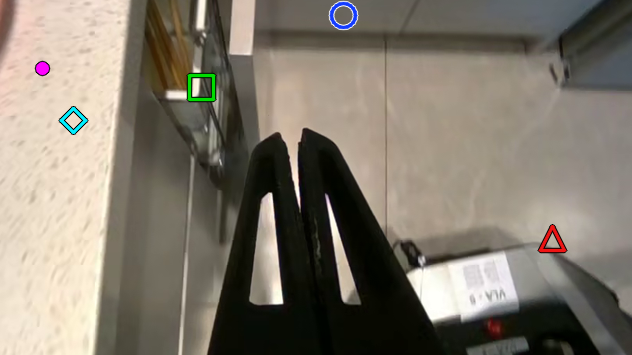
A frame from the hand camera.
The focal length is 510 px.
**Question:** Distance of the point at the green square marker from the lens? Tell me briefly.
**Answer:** Somewhere near 0.635 meters.

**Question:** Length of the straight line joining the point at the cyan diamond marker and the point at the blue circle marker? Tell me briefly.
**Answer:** ~0.806 meters

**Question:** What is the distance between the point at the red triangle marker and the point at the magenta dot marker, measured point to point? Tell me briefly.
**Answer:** Somewhere around 1.147 meters.

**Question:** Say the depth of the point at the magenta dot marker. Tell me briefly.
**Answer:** 0.317 meters.

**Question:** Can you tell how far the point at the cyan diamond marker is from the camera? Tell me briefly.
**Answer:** About 0.310 meters.

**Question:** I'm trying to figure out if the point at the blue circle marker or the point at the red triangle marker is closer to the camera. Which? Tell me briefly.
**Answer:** The point at the blue circle marker.

